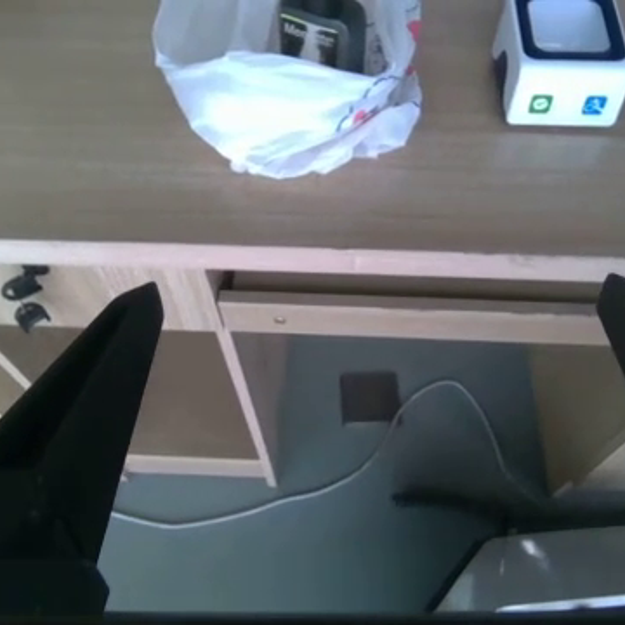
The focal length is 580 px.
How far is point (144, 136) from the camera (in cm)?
48.8
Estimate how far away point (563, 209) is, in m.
0.448
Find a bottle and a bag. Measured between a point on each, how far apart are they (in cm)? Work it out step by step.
Bottle: pixel (334, 49), depth ≈ 42.7 cm
Bag: pixel (296, 115), depth ≈ 42.1 cm
Difference across the image ≈ 5.9 cm
Depth difference = 42.7 − 42.1 = 0.6 cm
Distance = √(difference across the image² + depth difference²) = √(5.9² + 0.6²) = 5.9 cm
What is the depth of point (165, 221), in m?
0.435
